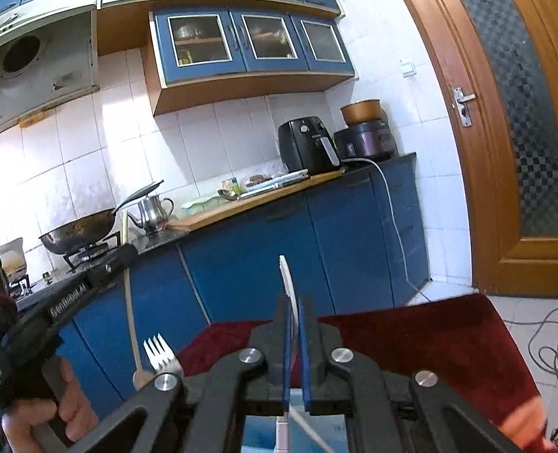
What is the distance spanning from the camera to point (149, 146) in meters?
1.130

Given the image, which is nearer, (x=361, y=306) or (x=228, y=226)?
(x=228, y=226)

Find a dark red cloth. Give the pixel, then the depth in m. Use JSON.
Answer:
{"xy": [424, 338], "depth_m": 0.325}

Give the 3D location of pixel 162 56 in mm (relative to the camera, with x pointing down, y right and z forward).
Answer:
(-666, -463, 849)

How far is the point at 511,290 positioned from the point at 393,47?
140.8cm

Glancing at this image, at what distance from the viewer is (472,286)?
4.001 feet

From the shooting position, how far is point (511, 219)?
0.902 metres

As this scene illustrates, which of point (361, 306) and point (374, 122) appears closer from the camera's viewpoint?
point (361, 306)

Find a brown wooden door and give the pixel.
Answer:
[513, 102]

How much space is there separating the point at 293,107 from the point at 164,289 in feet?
4.178

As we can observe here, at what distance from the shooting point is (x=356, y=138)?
1299 mm

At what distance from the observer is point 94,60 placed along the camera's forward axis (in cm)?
76.0

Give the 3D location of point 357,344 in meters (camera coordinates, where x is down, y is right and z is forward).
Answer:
(0.177, 0.117, 0.370)

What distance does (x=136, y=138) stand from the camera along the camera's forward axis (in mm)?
1095

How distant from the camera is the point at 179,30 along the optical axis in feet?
2.872

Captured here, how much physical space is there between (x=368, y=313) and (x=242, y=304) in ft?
1.612

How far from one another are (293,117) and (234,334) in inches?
53.20

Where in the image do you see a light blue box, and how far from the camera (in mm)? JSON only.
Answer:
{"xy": [264, 431], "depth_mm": 209}

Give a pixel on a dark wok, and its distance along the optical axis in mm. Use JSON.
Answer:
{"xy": [79, 231], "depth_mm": 693}

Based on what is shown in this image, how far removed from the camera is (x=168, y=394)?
6.0cm

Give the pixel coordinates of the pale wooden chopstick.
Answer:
[129, 302]

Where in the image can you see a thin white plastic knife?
(289,280)

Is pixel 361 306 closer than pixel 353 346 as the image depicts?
No
